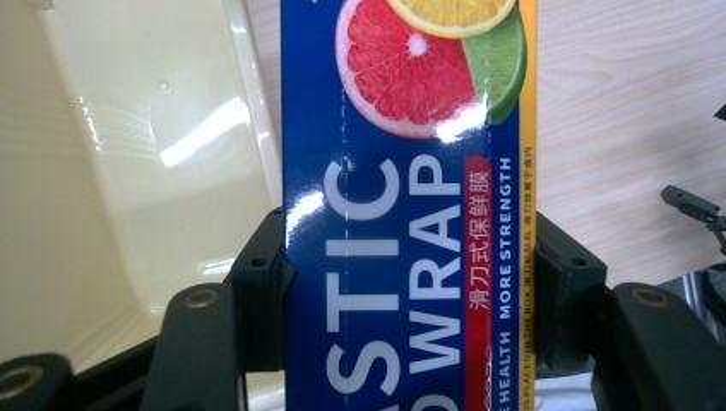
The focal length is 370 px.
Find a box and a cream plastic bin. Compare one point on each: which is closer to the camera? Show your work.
Box: at (410, 101), depth ≈ 7.8 cm
Cream plastic bin: at (139, 153), depth ≈ 30.4 cm
Comparison: 7.8 < 30.4
Closer: box
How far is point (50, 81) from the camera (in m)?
0.272
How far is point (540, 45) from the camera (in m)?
0.358
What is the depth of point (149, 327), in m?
0.314
